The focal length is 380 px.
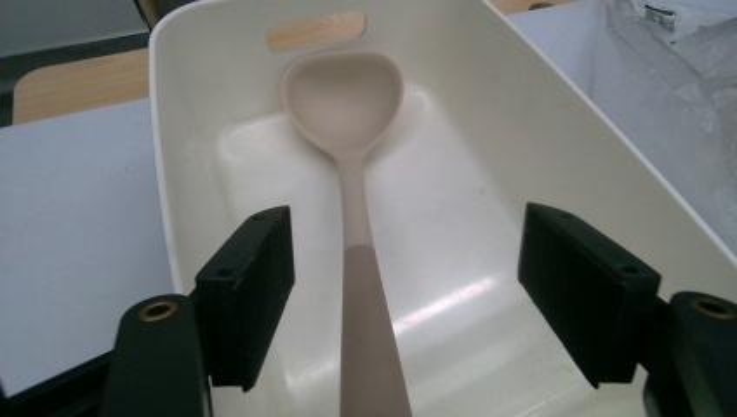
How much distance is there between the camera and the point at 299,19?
24.8 cm

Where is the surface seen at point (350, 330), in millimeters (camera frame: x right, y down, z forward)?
(-6, 39, 119)

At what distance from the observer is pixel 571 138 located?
206 mm

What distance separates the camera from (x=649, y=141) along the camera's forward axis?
312 mm

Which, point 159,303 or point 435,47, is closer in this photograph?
point 159,303

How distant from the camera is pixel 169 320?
0.206 feet

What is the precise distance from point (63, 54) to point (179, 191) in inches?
55.72

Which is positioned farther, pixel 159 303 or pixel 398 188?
pixel 398 188

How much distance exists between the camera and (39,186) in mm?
250

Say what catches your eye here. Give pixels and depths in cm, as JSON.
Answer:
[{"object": "spoon", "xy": [357, 216], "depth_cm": 19.2}]

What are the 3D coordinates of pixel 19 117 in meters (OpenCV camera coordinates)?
(-0.284, -0.075, 0.305)

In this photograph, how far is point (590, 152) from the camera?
19.7 cm

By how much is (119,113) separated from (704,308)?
1.141 feet

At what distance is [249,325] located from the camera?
0.241 ft

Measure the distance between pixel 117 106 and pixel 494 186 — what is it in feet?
0.965

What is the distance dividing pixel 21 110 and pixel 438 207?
0.349m

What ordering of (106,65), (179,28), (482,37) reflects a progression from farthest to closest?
(106,65) → (482,37) → (179,28)

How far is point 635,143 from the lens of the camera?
0.310 meters
